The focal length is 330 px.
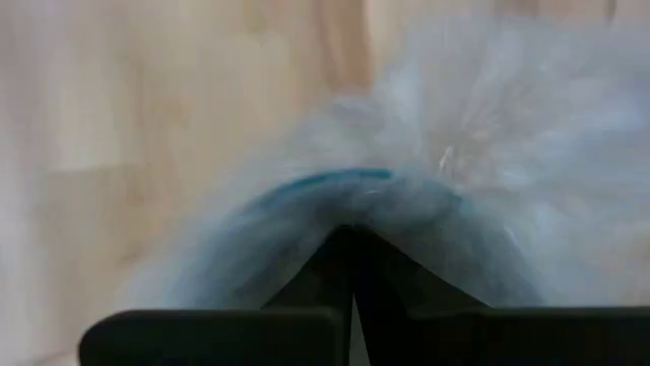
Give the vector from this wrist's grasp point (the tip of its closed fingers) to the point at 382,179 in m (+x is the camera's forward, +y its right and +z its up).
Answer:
(0.048, 0.017, 0.021)

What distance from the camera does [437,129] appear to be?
0.580ft

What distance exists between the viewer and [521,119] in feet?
0.58

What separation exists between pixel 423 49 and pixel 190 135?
0.445 ft

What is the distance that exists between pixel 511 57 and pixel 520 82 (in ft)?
0.05

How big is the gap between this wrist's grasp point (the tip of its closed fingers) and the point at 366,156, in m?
0.07

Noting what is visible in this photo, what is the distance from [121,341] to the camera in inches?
1.35

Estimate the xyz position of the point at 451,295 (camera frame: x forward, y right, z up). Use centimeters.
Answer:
(6.1, 2.4, -2.1)

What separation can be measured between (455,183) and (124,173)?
7.10 inches

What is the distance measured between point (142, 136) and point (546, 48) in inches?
8.96

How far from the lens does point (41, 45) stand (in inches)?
7.02

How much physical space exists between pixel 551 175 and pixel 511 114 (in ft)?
0.13

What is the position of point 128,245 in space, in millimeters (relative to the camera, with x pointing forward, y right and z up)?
(185, -111, -35)

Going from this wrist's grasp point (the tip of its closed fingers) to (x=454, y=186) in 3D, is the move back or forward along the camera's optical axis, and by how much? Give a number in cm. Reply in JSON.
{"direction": "forward", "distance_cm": 6.1}

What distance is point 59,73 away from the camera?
0.588 ft

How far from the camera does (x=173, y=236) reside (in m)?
0.18

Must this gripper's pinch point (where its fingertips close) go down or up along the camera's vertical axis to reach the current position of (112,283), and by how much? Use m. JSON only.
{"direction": "down", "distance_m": 0.038}

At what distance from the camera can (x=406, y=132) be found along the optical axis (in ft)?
0.57

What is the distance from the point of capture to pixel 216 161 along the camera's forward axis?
0.18m

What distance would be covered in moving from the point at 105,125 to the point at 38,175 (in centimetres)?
4.8

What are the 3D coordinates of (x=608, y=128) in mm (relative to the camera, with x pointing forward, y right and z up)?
(180, 157, 31)

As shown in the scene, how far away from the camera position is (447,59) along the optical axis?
0.585ft
